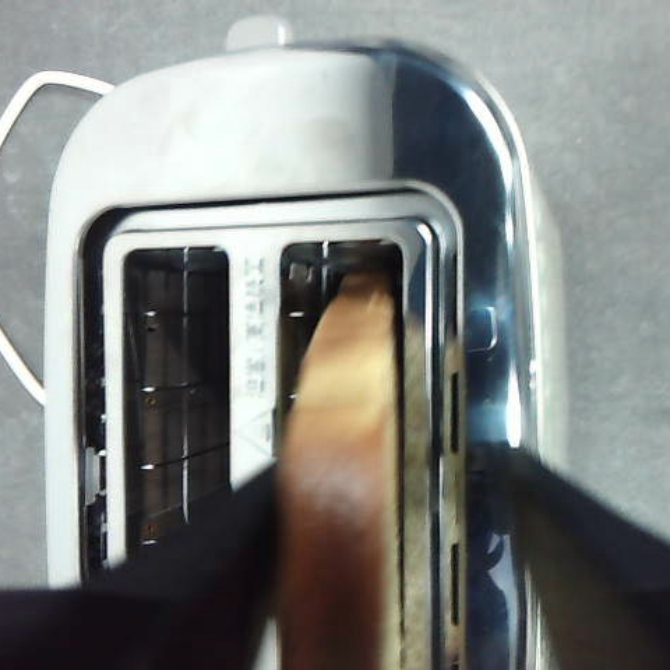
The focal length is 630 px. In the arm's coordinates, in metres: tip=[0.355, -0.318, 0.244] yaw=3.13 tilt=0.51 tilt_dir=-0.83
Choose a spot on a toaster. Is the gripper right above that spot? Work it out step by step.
Toaster: pixel (261, 170)
Spot straight below the gripper: (409, 488)
Gap right in the picture ≈ -0.057 m
Gap up in the picture ≈ 0.077 m
Picture right, in the arm's axes = (cos(yaw), sin(yaw)) = (cos(3.13), sin(3.13)) = (-1.000, 0.012)
Picture up, in the arm's axes = (-sin(yaw), cos(yaw)) = (-0.012, -1.000)
Move = gap right · picture right + gap up · picture up = -0.057 · (-1.000, 0.012) + 0.077 · (-0.012, -1.000) = (0.056, -0.078) m
Goal = tip + move = (0.355, -0.318) + (0.056, -0.078) = (0.411, -0.396) m
Distance to move = √(0.056² + (-0.078)²) = 0.096 m
Lined up (within 0.02 m)? 0.096 ≥ 0.02, so no
